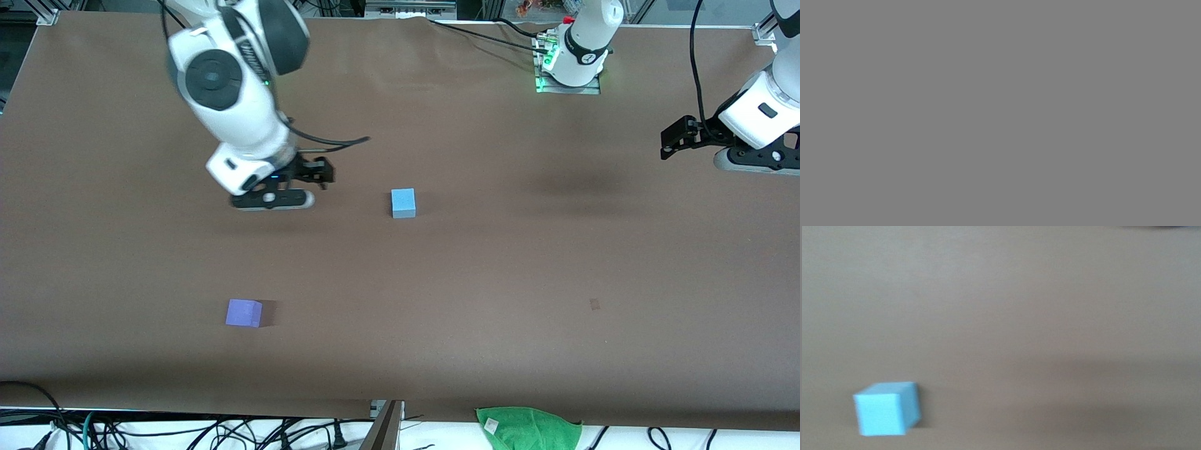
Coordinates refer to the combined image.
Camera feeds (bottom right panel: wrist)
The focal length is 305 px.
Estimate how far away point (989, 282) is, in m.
0.427
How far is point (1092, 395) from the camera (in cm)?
45.2
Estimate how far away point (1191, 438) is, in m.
0.457
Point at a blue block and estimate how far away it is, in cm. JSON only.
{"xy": [887, 409], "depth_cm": 40.1}
